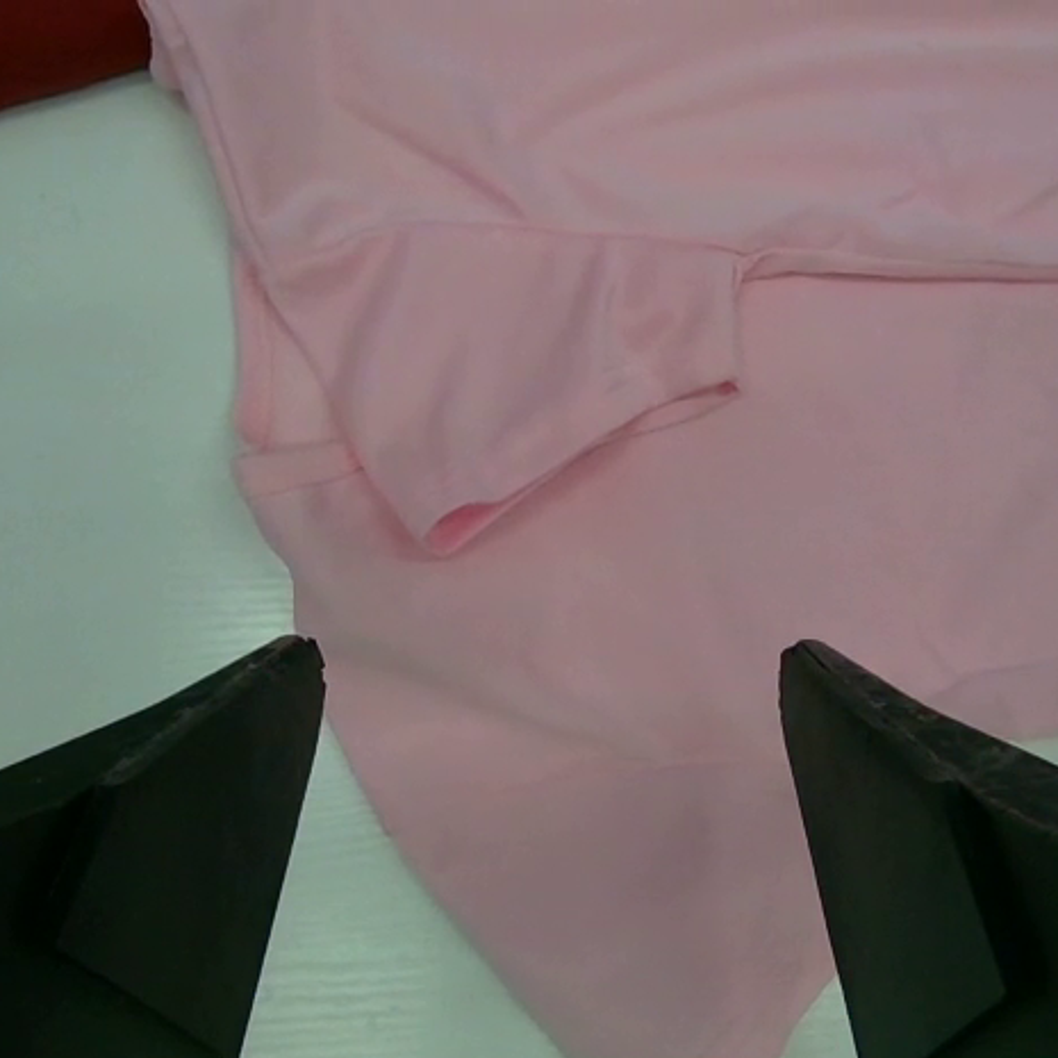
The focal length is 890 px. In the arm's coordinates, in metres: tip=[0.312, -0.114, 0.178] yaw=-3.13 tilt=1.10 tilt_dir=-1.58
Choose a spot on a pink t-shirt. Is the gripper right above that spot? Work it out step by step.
Pink t-shirt: at (688, 340)
Where the gripper would land: (547, 702)
Offset right in the picture ≈ 0.052 m
Offset up in the picture ≈ 0.130 m
Picture right, in the arm's axes = (cos(yaw), sin(yaw)) = (cos(-3.13), sin(-3.13)) = (-1.000, -0.012)
Picture up, in the arm's axes = (-sin(yaw), cos(yaw)) = (0.012, -1.000)
Move = offset right × picture right + offset up × picture up = 0.052 × (-1.000, -0.012) + 0.130 × (0.012, -1.000) = (-0.050, -0.131) m
Target = tip + move = (0.312, -0.114) + (-0.050, -0.131) = (0.262, -0.245) m
Distance to move = √((-0.050)² + (-0.131)²) = 0.140 m
Lined up (within 0.02 m)? 0.140 ≥ 0.02, so no
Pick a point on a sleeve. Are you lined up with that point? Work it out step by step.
Sleeve: at (506, 205)
Where the gripper would land: (547, 702)
Offset right in the picture ≈ -0.016 m
Offset up in the picture ≈ 0.185 m
Picture right, in the arm's axes = (cos(yaw), sin(yaw)) = (cos(-3.13), sin(-3.13)) = (-1.000, -0.012)
Picture up, in the arm's axes = (-sin(yaw), cos(yaw)) = (0.012, -1.000)
Move = offset right × picture right + offset up × picture up = -0.016 × (-1.000, -0.012) + 0.185 × (0.012, -1.000) = (0.018, -0.185) m
Target = tip + move = (0.312, -0.114) + (0.018, -0.185) = (0.330, -0.299) m
Distance to move = √(0.018² + (-0.185)²) = 0.186 m
Lined up (within 0.02 m)? 0.186 ≥ 0.02, so no
